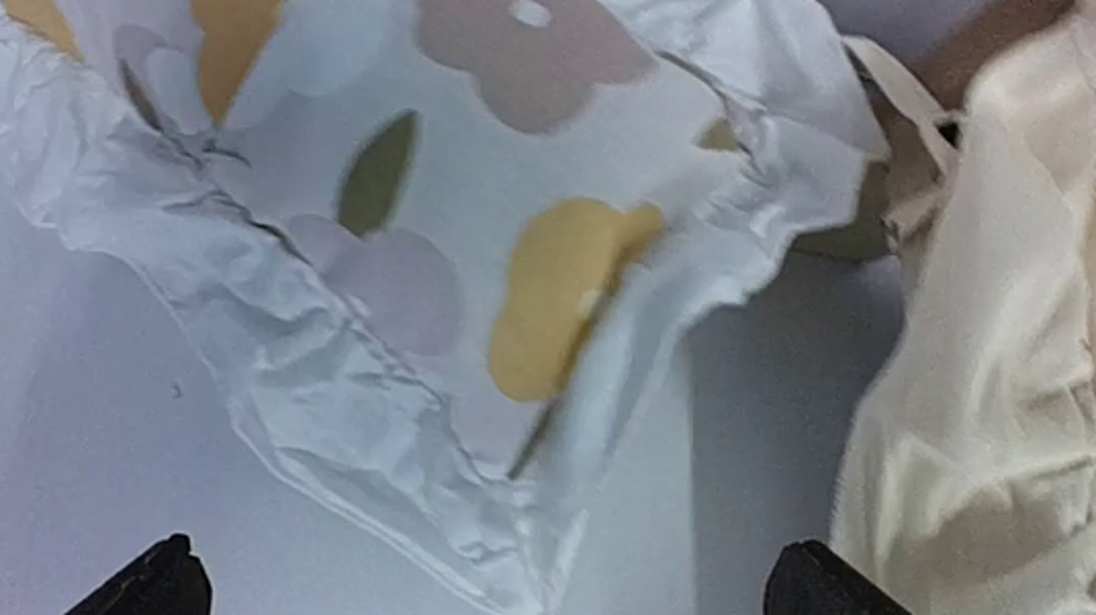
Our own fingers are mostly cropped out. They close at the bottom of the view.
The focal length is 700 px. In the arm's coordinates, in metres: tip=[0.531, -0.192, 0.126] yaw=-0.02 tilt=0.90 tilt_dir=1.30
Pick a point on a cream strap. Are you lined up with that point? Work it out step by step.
Cream strap: at (910, 99)
Spot straight below the gripper: (379, 558)
Gap right in the picture ≈ 0.132 m
Gap up in the picture ≈ 0.121 m
Picture right, in the arm's axes = (cos(yaw), sin(yaw)) = (cos(-0.02), sin(-0.02)) = (1.000, -0.020)
Picture up, in the arm's axes = (-sin(yaw), cos(yaw)) = (0.020, 1.000)
Move = gap right × picture right + gap up × picture up = 0.132 × (1.000, -0.020) + 0.121 × (0.020, 1.000) = (0.134, 0.118) m
Target = tip + move = (0.531, -0.192) + (0.134, 0.118) = (0.665, -0.074) m
Distance to move = √(0.134² + 0.118²) = 0.179 m
Lined up (within 0.02 m)? 0.179 ≥ 0.02, so no
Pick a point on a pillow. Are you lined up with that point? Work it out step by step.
Pillow: at (434, 156)
Spot straight below the gripper: (379, 558)
Gap right in the picture ≈ -0.002 m
Gap up in the picture ≈ 0.097 m
Picture right, in the arm's axes = (cos(yaw), sin(yaw)) = (cos(-0.02), sin(-0.02)) = (1.000, -0.020)
Picture up, in the arm's axes = (-sin(yaw), cos(yaw)) = (0.020, 1.000)
Move = gap right × picture right + gap up × picture up = -0.002 × (1.000, -0.020) + 0.097 × (0.020, 1.000) = (0.000, 0.097) m
Target = tip + move = (0.531, -0.192) + (0.000, 0.097) = (0.531, -0.095) m
Distance to move = √(0.000² + 0.097²) = 0.097 m
Lined up (within 0.02 m)? 0.097 ≥ 0.02, so no
